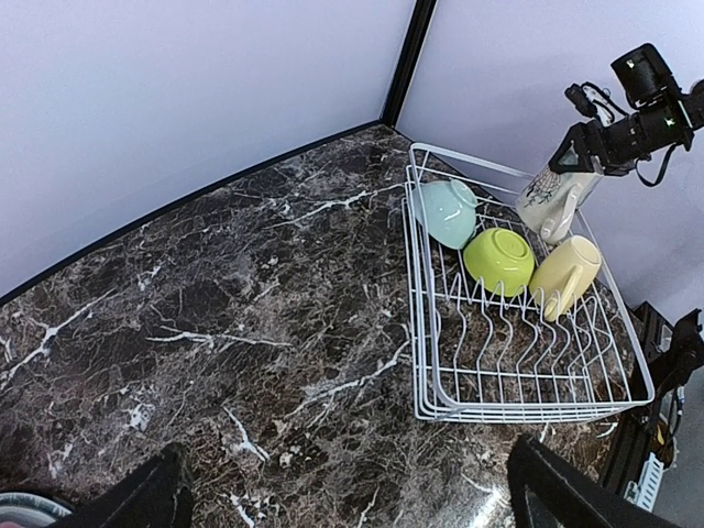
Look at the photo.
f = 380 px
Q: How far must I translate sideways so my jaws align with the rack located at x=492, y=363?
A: 7.6 inches to the right, roughly.
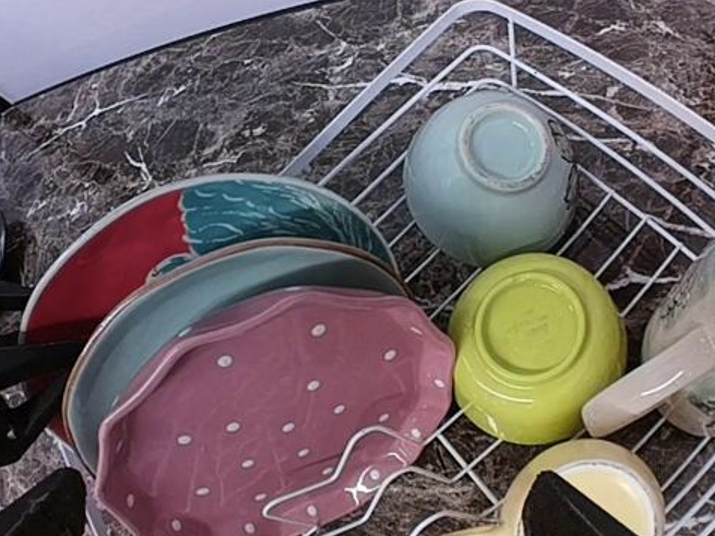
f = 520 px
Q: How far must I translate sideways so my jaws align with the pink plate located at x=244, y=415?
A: 1.1 inches to the left, roughly.
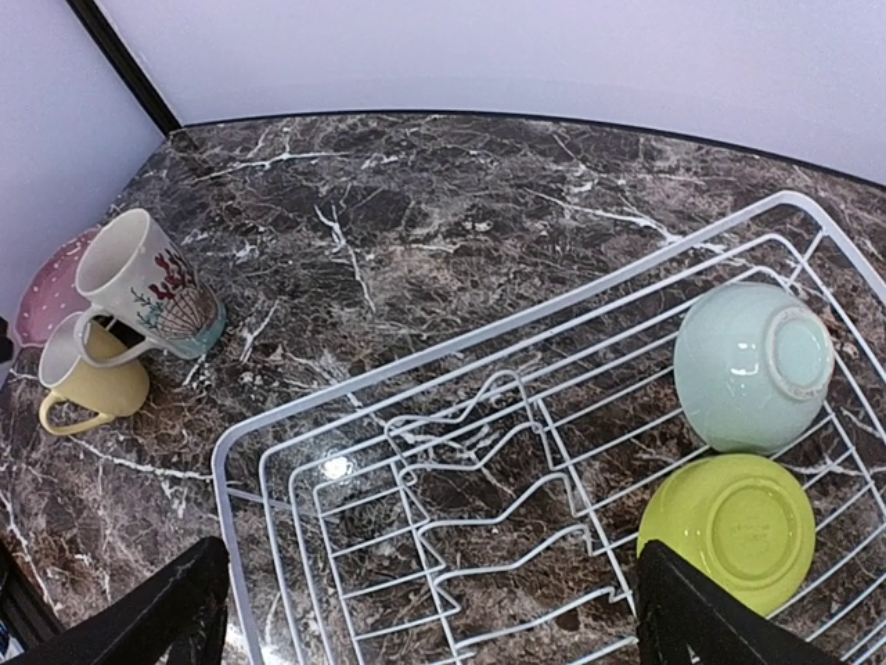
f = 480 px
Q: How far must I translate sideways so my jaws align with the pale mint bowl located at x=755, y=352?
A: 7.1 inches to the right, roughly.
